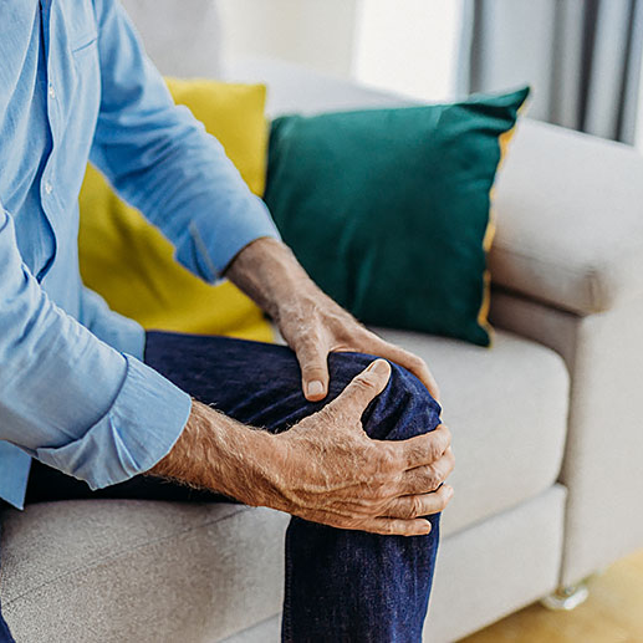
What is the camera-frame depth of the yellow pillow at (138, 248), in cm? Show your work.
Edges: (172, 77), (172, 331)
Real span across the line of sight ≈ 37.2 cm
Span in pixels = 331 − 77 = 254 px
Focal length ≈ 990 px
Depth = focal length × real span ÷ span in pixels = 990 × 37.2 ÷ 254 = 145.0 cm
